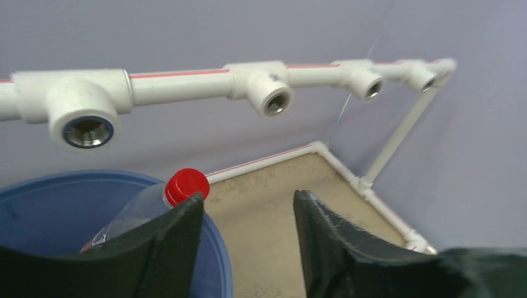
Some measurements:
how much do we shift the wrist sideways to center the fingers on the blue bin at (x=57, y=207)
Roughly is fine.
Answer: Left: 21cm.
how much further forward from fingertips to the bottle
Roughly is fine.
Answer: 5cm.
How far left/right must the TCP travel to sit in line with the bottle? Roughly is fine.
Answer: Left: 9cm.
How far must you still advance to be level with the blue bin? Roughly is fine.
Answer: 6cm.
